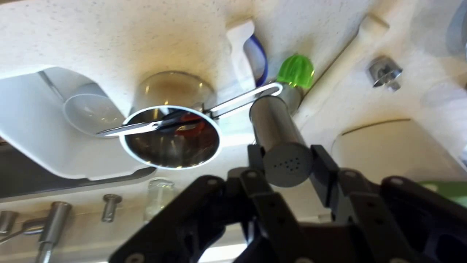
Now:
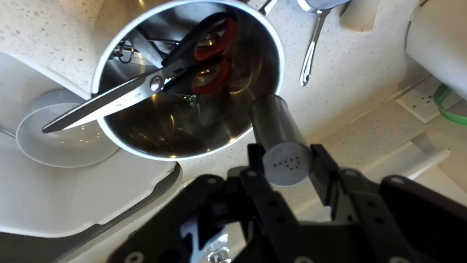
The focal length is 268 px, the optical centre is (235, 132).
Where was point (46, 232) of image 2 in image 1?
[54, 169]
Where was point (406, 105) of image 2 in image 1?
hidden
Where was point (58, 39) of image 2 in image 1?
[120, 82]
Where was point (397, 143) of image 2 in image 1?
[309, 214]
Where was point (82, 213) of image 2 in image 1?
[81, 167]
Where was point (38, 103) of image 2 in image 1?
[88, 88]
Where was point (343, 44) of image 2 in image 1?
hidden
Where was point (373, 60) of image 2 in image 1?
hidden
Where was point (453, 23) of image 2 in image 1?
[351, 154]
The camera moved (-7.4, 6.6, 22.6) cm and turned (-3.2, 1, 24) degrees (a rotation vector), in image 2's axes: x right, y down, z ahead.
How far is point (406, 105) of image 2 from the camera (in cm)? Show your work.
Match in image 1: hidden, so can't triangulate
Depth ≈ 60.1 cm
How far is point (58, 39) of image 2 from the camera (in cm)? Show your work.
Match in image 1: (120, 82)
Lens distortion: small
Corrected for the turn = (120, 82) rotated by (3.2, -1, -24) degrees = (100, 119)
Parallax in y = 119 - 39 = 80 px
Pixels from centre = 119 - 132 = -13 px
Depth = (focal length × move down - pixels from centre × move ahead) / parallax = (268 × 6.6 - (-13) × 22.6) / 80 = (1768.8 - (-293.8)) / 80 = 2062.6 / 80 = 25.8 cm
